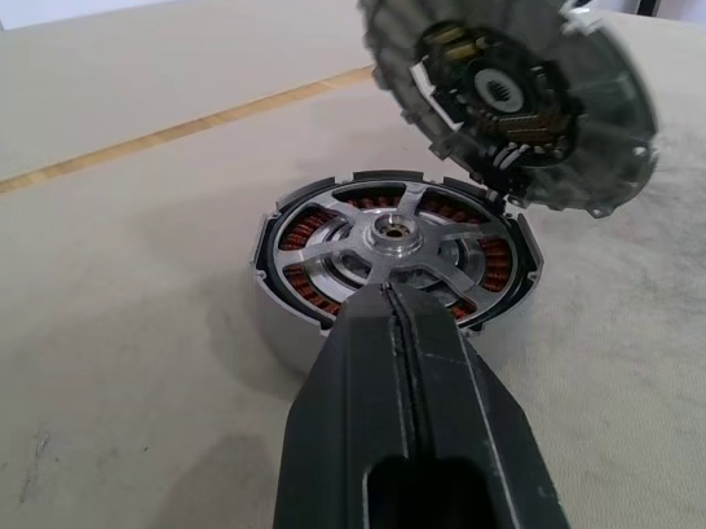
I'm trying to tell which is farther from the camera, the point at (648,379) or the point at (98,510). Answer: the point at (648,379)
The lid located at (502,75) or the point at (429,318), farther from camera? Answer: the lid located at (502,75)
Pick the farther one: the point at (312,74) or the motor housing located at (391,256). Answer: the point at (312,74)
From the camera, how far is the point at (643,336)? A rough figure will do. Answer: 163 millimetres
